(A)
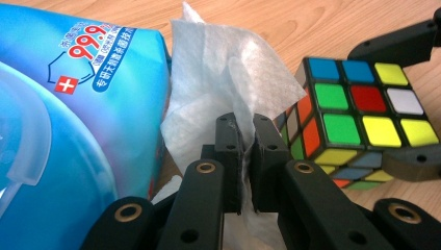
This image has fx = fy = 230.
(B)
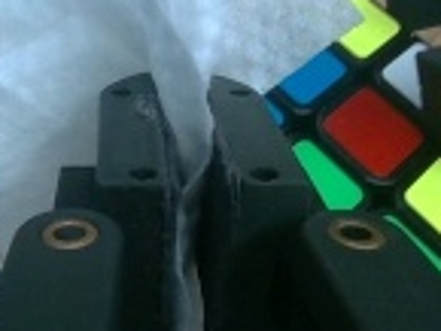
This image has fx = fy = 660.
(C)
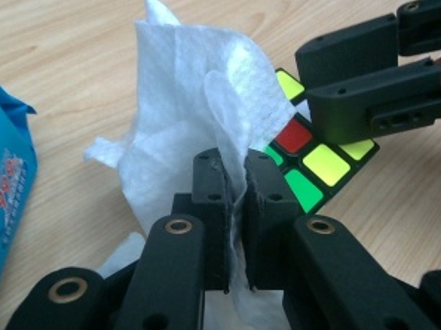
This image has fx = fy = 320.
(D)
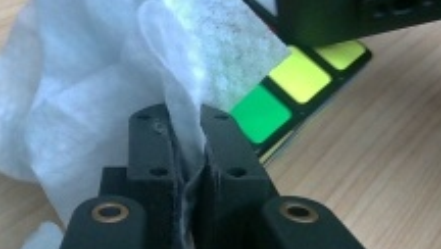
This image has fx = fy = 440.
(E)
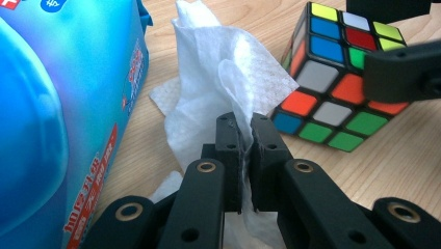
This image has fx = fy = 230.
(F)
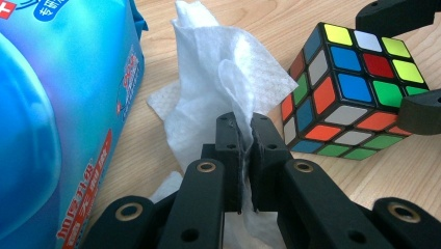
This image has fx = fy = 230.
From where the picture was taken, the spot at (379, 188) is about 14.6 cm away.
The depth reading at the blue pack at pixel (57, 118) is 6.8 cm.
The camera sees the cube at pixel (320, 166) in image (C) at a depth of 12.1 cm.
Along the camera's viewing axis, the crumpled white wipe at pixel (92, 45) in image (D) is 8.7 cm out.
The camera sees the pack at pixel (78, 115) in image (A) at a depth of 8.1 cm.
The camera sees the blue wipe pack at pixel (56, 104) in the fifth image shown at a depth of 6.5 cm.
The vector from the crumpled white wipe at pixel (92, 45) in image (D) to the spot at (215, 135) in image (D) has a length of 3.2 cm.
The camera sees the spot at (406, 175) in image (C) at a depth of 20.4 cm.
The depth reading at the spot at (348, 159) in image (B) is 12.0 cm.
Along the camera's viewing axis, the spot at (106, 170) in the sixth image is 11.2 cm out.
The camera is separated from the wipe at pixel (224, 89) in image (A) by 8.9 cm.
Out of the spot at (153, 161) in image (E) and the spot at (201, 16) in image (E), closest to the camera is the spot at (201, 16) in image (E).
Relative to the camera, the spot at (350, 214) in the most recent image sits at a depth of 4.2 cm.
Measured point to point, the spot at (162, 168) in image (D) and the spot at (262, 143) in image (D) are 3.6 cm apart.
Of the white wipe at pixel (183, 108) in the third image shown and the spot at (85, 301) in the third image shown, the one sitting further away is the white wipe at pixel (183, 108) in the third image shown.
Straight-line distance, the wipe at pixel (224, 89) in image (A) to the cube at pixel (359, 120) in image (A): 6.5 cm.
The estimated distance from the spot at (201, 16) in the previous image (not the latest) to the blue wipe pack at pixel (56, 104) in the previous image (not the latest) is 6.7 cm.
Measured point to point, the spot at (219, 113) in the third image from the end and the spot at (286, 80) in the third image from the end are 3.4 cm apart.
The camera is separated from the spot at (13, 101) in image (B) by 8.5 cm.
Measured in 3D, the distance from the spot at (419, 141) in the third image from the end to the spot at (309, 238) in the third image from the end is 16.5 cm.
